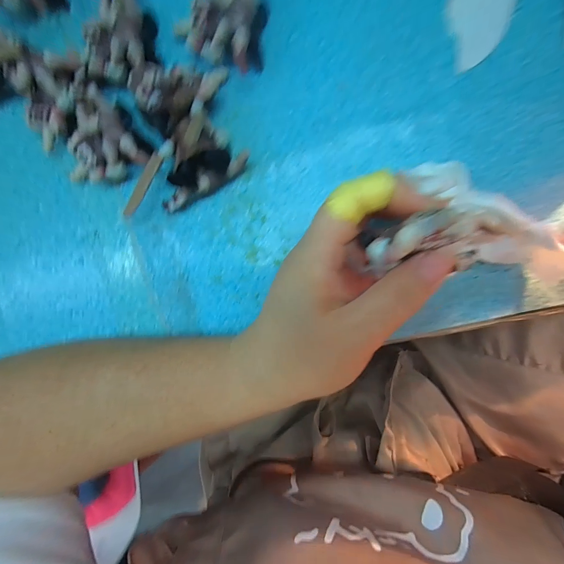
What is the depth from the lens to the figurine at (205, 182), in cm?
18.7
